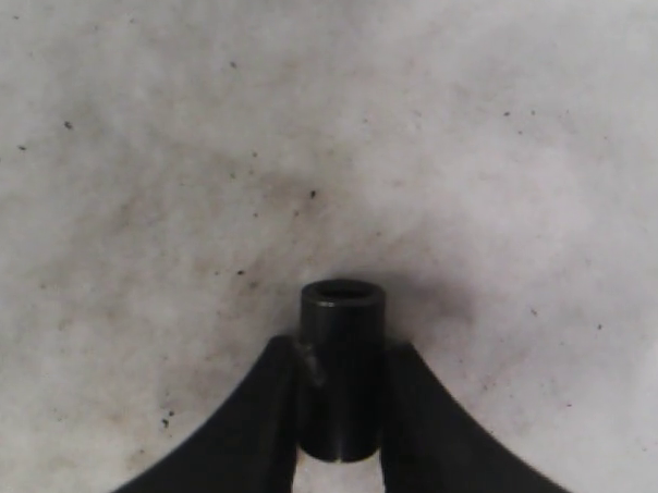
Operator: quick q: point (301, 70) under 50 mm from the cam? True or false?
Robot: False.
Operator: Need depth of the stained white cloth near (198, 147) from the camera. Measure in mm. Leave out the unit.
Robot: 113
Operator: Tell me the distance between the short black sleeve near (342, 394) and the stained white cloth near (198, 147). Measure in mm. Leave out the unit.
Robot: 58
